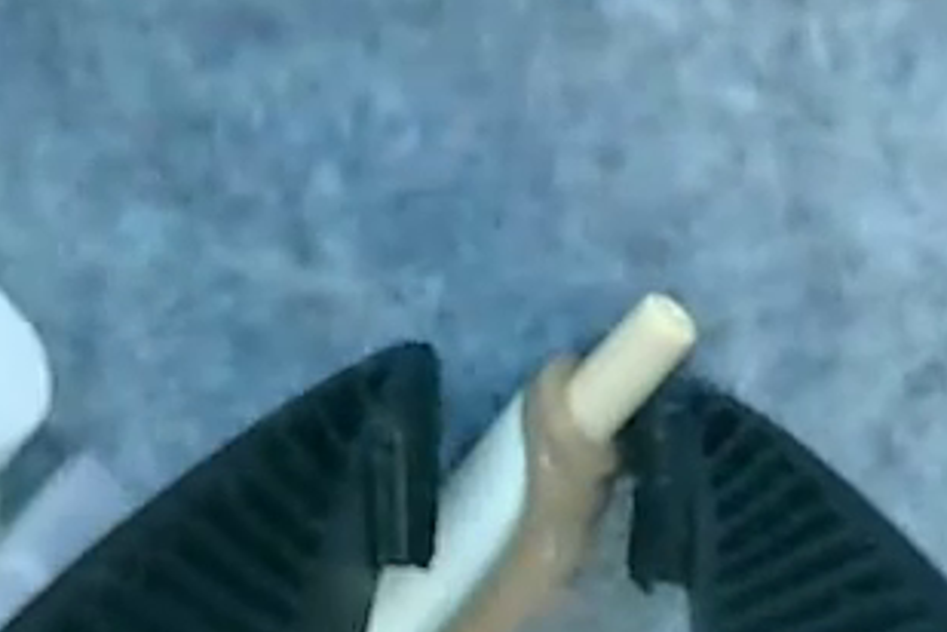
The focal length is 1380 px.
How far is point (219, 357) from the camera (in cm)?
12.1
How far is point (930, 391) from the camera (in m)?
0.118
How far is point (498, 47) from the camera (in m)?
0.109
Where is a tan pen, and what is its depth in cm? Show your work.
Position in the image: (580, 388)
Opposite edges: (438, 514), (551, 594)
Size in the image = √((551 − 438)² + (594 − 514)²) = 138 px
Physical size ≈ 1.1 cm
Depth = focal length × physical size ÷ size in the image = 1380 × 1.1 ÷ 138 = 11.0 cm
